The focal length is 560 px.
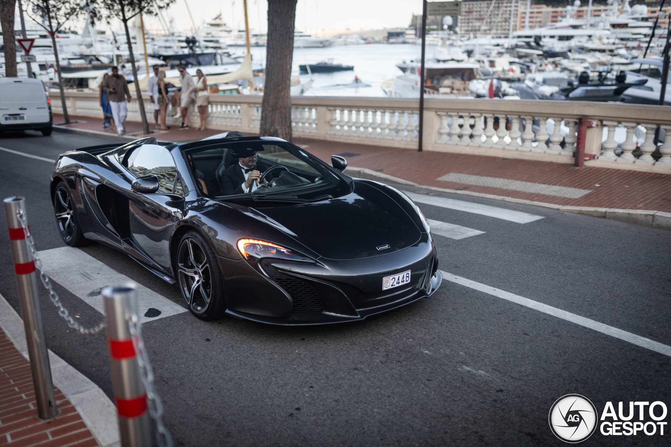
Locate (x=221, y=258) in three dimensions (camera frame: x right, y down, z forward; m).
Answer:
(-0.81, 0.25, 4.02)

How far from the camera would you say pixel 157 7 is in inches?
723

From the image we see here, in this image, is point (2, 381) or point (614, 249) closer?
point (2, 381)

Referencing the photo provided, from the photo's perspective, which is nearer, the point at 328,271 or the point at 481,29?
the point at 328,271

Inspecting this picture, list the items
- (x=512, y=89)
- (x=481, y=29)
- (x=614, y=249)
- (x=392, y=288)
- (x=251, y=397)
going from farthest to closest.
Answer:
(x=481, y=29)
(x=512, y=89)
(x=614, y=249)
(x=392, y=288)
(x=251, y=397)

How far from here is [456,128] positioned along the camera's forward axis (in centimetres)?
1216

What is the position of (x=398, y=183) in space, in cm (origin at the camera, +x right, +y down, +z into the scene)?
(112, -72, 1012)

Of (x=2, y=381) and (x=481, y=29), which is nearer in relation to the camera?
(x=2, y=381)

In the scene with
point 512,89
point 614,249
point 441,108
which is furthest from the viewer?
point 512,89

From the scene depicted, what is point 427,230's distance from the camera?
4.61 metres

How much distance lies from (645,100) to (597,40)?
171 ft

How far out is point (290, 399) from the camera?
332cm

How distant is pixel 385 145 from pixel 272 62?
330cm

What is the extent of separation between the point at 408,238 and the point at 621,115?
22.6 ft

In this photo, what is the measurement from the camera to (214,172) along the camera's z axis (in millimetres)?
4895

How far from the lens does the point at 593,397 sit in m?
3.31

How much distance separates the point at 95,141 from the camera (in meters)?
17.6

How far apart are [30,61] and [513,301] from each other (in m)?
24.4

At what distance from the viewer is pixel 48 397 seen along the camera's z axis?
2.95 meters

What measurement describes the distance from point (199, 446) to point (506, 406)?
5.59ft

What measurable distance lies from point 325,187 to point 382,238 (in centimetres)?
101

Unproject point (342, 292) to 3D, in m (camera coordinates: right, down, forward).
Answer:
(0.05, 0.47, 3.82)

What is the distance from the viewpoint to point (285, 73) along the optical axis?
44.1 ft
